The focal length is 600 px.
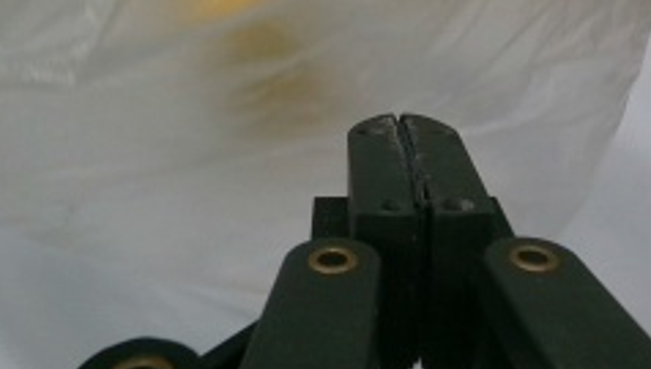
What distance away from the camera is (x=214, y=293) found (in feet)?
1.02

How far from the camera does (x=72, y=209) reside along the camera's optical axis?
35.1cm

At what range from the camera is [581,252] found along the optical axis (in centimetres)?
27.5

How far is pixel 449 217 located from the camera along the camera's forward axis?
0.08m

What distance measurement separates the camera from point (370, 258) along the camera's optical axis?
2.97 inches

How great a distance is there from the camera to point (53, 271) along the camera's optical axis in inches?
13.46

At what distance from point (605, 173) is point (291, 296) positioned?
0.27 meters

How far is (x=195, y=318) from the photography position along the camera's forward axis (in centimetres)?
30.7

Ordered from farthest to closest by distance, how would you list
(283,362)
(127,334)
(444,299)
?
1. (127,334)
2. (444,299)
3. (283,362)

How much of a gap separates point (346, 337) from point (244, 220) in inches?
10.57

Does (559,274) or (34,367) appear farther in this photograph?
(34,367)

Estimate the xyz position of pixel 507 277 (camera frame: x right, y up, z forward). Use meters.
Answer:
(0.022, -0.011, 0.071)

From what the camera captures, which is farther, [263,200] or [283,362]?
[263,200]

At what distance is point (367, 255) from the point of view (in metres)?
0.08

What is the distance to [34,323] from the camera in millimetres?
327

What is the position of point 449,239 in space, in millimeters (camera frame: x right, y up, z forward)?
(17, -7, 81)

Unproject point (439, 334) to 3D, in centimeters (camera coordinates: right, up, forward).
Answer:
(1.6, -2.1, 8.4)

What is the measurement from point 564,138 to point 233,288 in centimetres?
18.6

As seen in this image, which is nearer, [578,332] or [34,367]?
[578,332]

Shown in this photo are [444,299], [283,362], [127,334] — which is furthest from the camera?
[127,334]

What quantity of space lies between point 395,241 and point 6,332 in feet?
1.02

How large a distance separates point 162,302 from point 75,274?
58mm

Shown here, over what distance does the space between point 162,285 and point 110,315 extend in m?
0.03
